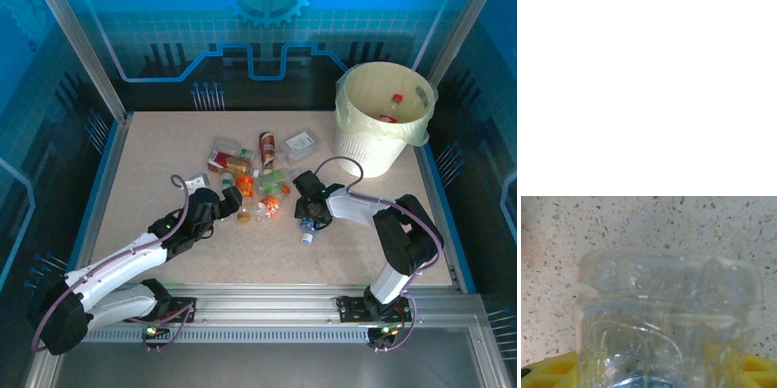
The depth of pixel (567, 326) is 10 cm.
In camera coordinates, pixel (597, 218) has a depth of 9 cm.
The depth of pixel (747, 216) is 9 cm.
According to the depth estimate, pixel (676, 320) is 11 cm from the camera.
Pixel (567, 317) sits 10 cm from the camera.
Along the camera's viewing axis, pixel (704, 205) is 9 cm out.
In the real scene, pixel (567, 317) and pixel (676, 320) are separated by 7 cm, point to point.
